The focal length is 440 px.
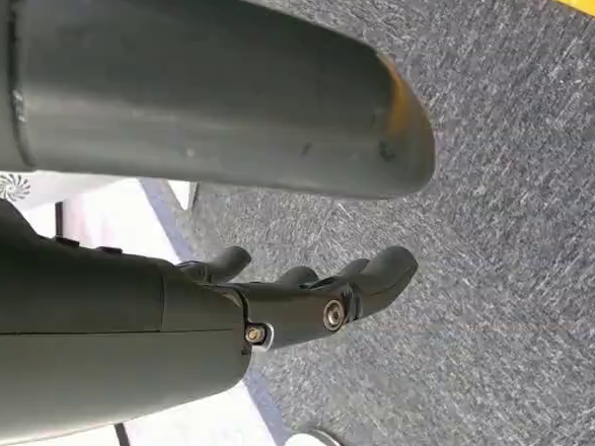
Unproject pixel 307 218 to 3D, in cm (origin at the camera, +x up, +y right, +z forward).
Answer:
(0.9, 2.0, 89.6)

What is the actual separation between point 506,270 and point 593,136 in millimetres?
192

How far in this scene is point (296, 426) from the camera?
39.21 inches

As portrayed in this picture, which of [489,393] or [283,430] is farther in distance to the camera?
[283,430]

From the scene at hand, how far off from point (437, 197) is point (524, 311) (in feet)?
0.64

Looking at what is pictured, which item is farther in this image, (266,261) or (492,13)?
(266,261)

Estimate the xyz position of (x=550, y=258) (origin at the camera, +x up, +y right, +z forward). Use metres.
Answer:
(-0.044, 0.308, 0.534)

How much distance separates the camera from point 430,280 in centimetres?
67.8

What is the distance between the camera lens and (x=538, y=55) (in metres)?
0.52

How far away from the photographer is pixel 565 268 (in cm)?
52.3

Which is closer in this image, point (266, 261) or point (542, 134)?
point (542, 134)

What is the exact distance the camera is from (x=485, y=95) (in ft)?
1.89

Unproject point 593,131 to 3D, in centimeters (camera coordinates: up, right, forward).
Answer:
(10.1, 32.5, 48.4)

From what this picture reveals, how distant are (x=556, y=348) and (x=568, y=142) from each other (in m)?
0.25

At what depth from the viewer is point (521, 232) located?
560mm

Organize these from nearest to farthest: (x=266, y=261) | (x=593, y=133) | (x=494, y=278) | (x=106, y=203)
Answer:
1. (x=593, y=133)
2. (x=494, y=278)
3. (x=266, y=261)
4. (x=106, y=203)

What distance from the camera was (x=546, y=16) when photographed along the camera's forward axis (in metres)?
0.51

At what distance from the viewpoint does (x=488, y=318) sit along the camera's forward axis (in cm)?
61.1

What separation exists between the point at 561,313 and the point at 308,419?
61.0 centimetres

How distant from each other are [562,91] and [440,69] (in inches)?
6.56

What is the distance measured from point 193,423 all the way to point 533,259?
1.33 meters

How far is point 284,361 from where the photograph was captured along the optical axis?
3.320 feet

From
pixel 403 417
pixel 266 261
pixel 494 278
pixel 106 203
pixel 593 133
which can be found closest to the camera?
pixel 593 133
